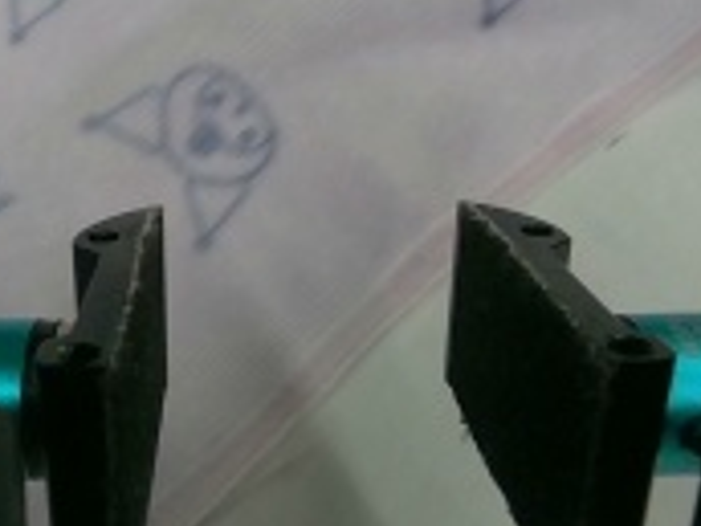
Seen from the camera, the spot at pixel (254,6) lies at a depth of 15 centimeters.
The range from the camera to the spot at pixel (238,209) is 14 centimeters.
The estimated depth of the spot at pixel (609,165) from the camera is 15 centimeters.
